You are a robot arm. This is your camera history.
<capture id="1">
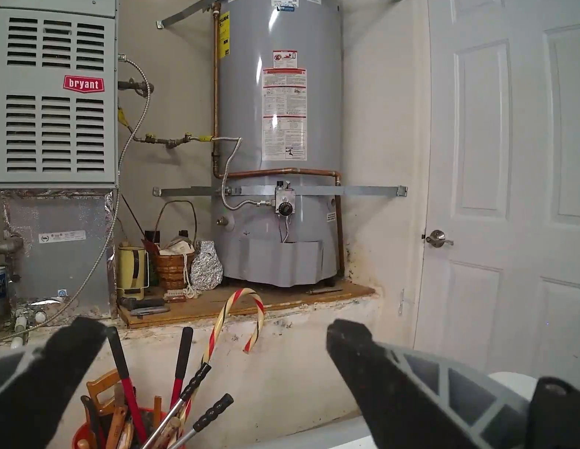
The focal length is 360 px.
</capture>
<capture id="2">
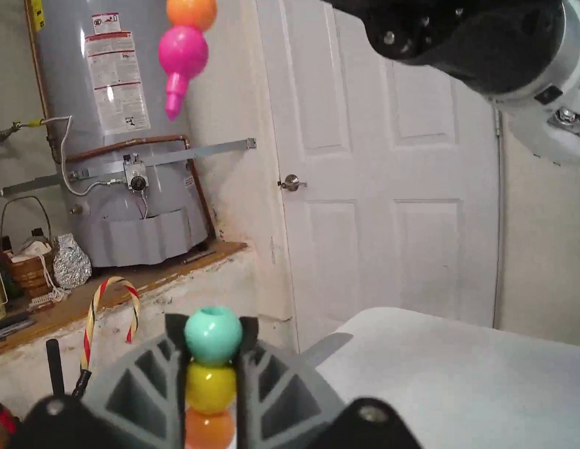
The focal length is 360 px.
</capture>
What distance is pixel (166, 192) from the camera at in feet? 4.5 ft from the camera.
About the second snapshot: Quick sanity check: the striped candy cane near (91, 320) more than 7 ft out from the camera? no
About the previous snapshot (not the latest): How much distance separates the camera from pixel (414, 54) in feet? The depth is 5.0 ft.
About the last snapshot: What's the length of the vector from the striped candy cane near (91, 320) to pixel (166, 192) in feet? Looks like 2.1 ft.
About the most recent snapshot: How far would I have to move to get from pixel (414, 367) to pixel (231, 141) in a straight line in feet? Around 4.1 ft.
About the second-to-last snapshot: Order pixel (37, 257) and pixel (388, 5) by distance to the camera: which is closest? It's pixel (37, 257).
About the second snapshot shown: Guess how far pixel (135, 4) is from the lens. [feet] Approximately 4.2 ft.
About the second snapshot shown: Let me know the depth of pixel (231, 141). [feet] I'd say 4.9 ft.
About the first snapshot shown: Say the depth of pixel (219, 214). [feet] Around 5.3 ft.
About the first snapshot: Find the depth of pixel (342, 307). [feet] Estimated at 5.2 ft.
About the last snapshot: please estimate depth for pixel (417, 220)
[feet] Estimated at 4.2 ft.
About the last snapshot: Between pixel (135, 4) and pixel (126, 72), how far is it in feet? approx 0.9 ft
